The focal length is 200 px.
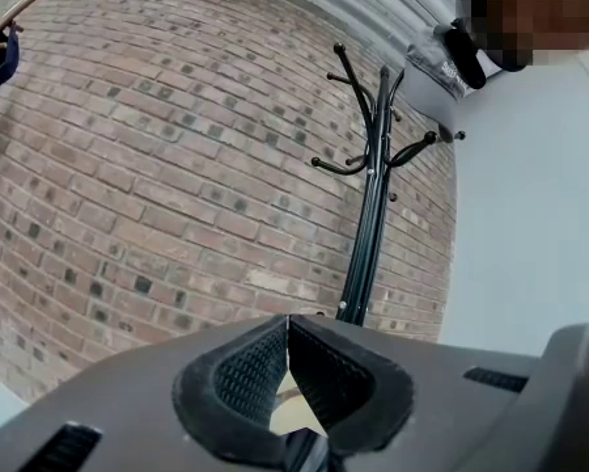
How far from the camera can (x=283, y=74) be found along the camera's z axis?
60.6 centimetres

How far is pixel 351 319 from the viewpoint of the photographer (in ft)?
1.01

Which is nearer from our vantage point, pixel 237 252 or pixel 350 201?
pixel 237 252

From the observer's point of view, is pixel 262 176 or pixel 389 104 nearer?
pixel 389 104

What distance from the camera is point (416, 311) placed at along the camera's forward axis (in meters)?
0.83

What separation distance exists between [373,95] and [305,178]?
633 mm

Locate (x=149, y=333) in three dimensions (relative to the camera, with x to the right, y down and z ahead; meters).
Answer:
(-0.378, 0.267, 0.427)

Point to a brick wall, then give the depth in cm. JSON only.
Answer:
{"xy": [166, 171], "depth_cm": 45.8}

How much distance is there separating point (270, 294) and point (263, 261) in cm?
9.8

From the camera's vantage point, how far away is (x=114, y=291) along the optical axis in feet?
1.30

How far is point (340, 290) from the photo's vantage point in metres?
0.66

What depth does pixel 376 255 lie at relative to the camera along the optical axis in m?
0.34

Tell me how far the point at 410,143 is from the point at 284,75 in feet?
2.31

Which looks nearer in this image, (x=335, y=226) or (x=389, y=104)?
(x=389, y=104)

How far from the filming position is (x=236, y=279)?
526 millimetres

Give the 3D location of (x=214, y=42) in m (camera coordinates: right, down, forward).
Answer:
(-0.295, -0.710, 0.500)

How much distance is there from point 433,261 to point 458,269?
0.795ft

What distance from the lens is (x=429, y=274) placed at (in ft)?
2.88
